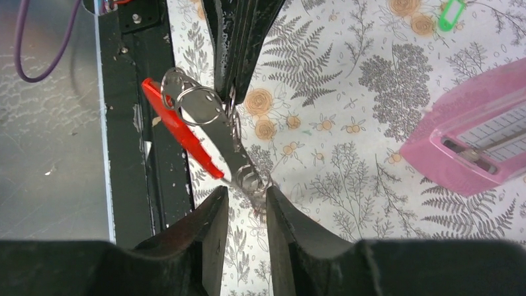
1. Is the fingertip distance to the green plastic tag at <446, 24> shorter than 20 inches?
yes
